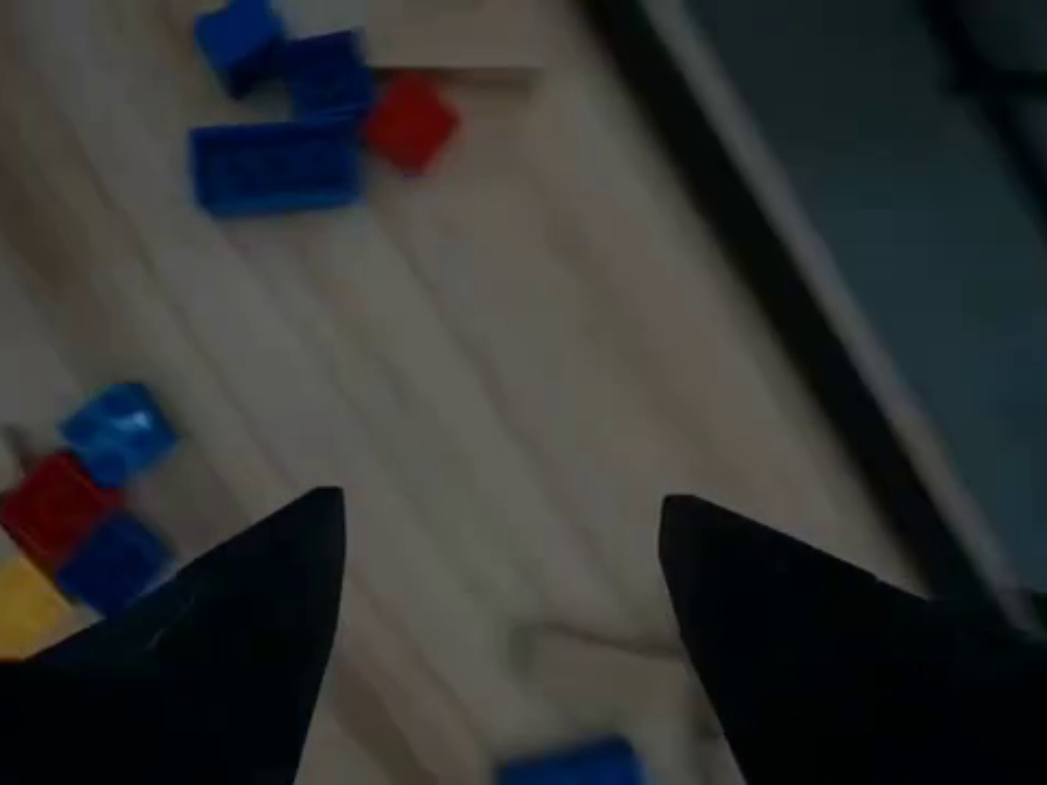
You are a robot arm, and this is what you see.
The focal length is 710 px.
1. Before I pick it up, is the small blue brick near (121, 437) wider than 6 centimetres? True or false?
false
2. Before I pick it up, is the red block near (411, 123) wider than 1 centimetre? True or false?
true
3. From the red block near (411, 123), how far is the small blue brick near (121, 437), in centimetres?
~17.4 centimetres
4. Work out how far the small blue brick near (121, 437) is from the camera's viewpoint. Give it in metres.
~0.281 metres
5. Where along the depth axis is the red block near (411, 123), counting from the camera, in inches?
~11.6 inches
